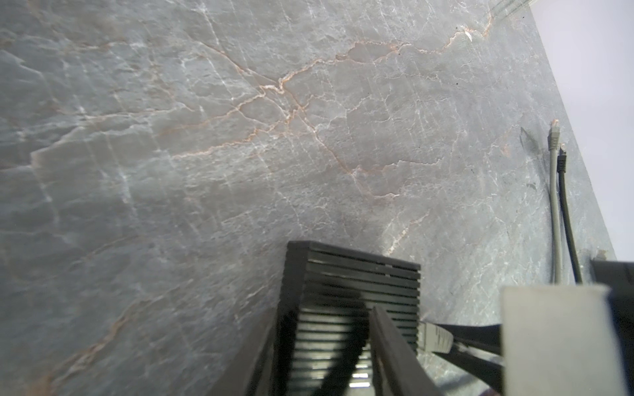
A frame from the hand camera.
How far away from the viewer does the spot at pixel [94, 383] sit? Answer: 3.0 in
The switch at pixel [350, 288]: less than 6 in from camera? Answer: Yes
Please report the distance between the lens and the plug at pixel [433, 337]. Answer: 5.0 in
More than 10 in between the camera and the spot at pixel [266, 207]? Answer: No
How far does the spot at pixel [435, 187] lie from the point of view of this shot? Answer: 7.2 in
